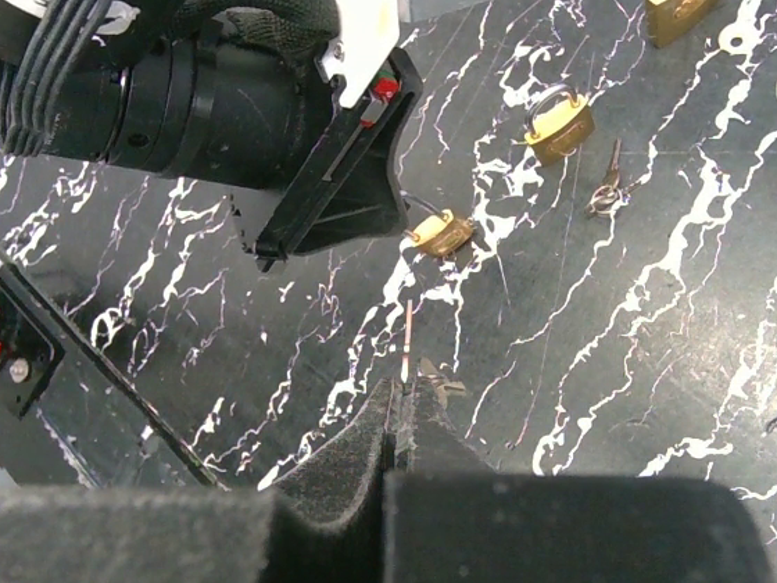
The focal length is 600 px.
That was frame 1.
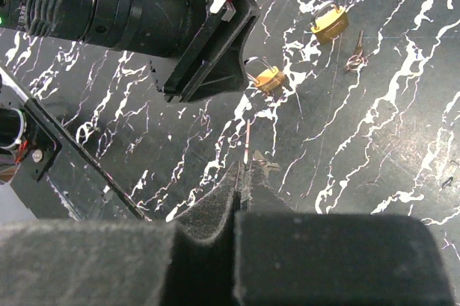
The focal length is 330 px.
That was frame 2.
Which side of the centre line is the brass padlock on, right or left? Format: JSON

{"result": "right"}

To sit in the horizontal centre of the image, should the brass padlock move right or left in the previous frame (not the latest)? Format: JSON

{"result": "left"}

